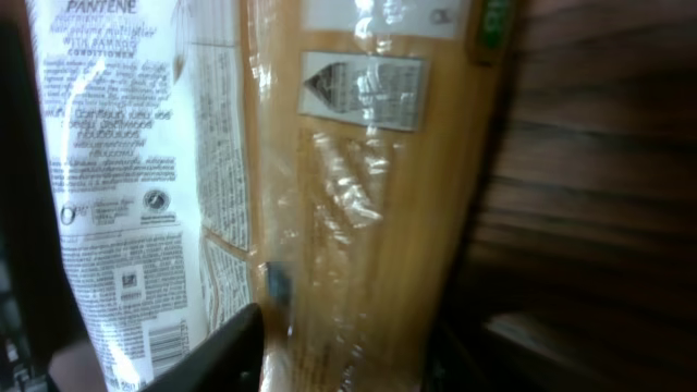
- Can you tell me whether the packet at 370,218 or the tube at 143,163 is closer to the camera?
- the packet
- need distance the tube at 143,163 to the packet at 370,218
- 0.091 metres
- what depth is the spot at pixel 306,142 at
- 0.070 metres
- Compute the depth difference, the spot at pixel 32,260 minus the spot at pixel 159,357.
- 0.197 metres
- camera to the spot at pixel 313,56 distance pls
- 0.065 metres
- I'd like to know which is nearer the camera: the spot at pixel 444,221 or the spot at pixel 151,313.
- the spot at pixel 444,221
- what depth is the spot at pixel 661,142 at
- 0.061 metres
